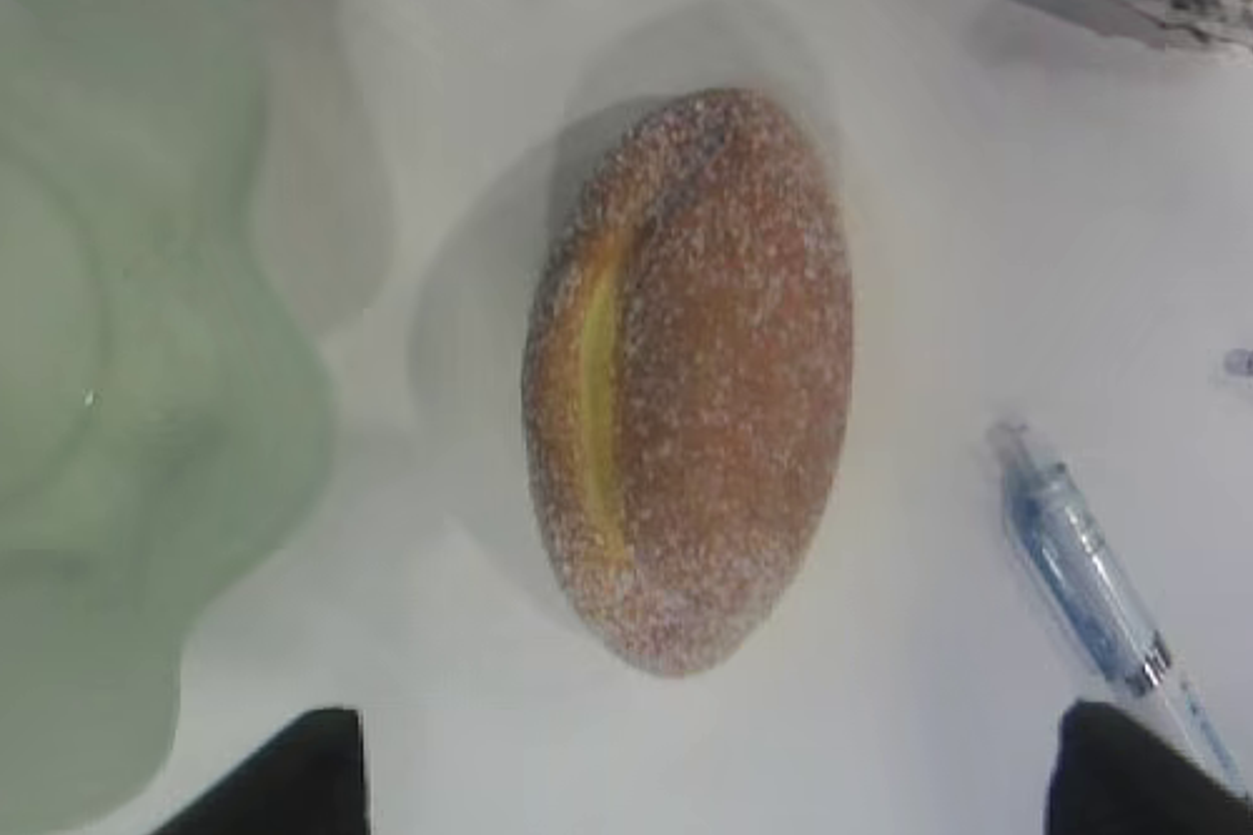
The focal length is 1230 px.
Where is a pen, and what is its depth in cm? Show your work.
Location: (1048, 515)
Endpoints: (1079, 638), (1142, 602)
Apparent size = √((1142 - 1079)² + (638 - 602)²) = 73 px
Real size ≈ 1.6 cm
Distance = focal length · real size / apparent size = 1230 · 1.6 / 73 = 27.0 cm
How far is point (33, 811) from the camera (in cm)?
28.0
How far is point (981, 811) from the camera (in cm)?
28.4
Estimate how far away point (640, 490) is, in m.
0.220
